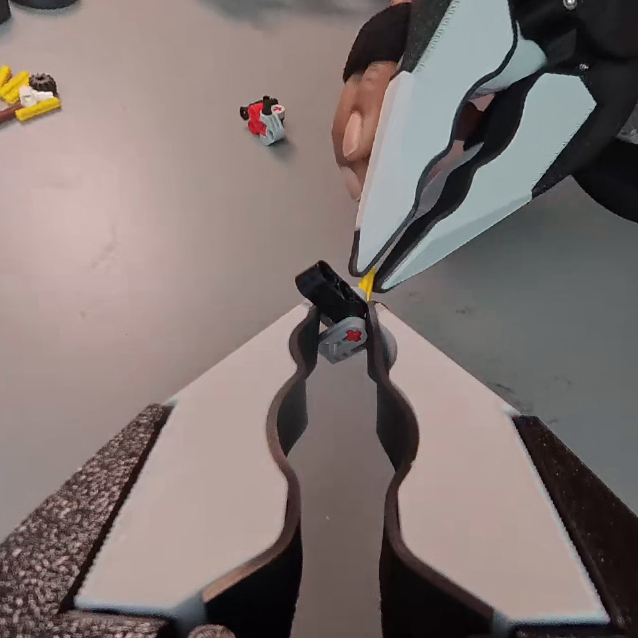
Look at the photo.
**How far is the surface at [310, 309] from me, looking through this camera? Roughly is fine.**
about 13 centimetres

**Who's farther from the camera here, the surface at [244, 79] or the surface at [5, 493]?**
the surface at [244, 79]

**Depth reading at the surface at [504, 486]? Roughly is fine.**
about 8 centimetres

**Could you estimate how far the surface at [363, 498] is from the camera? Roughly is fine.**
about 19 centimetres

**Would the surface at [255, 425] be more than 4 centimetres from the camera in this shot?**
yep

**What is the Euclidean distance between the surface at [504, 486] and the surface at [310, 309]? Roughly is fine.**
about 7 centimetres

**camera to the surface at [514, 79] distance pls
Roughly is fine.**
about 20 centimetres

